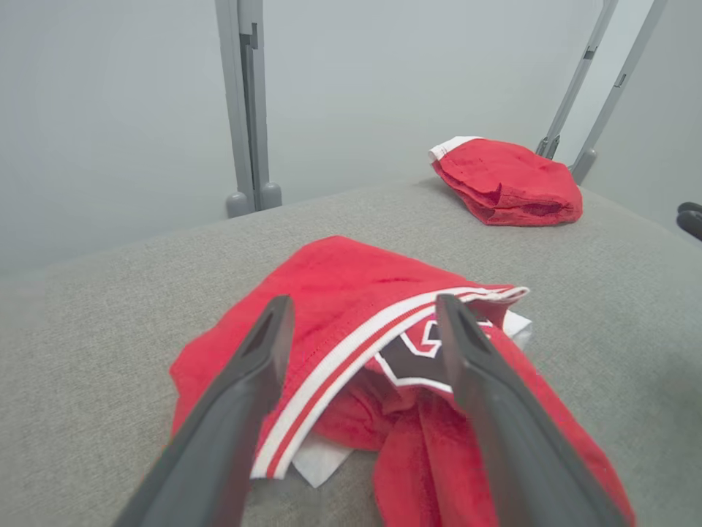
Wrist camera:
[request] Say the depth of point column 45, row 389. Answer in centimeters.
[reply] 21.8 cm or so.
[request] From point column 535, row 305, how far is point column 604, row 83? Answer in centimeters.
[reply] Roughly 107.0 cm in a straight line.
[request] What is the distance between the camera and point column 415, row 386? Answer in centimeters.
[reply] Somewhere near 14.4 cm.
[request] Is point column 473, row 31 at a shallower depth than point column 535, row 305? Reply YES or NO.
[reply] NO
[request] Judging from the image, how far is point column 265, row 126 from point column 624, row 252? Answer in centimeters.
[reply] roughly 56.4 cm
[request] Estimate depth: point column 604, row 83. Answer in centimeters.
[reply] The depth is 99.8 cm.
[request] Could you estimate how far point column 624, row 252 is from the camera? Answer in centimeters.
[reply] Its depth is about 39.8 cm.
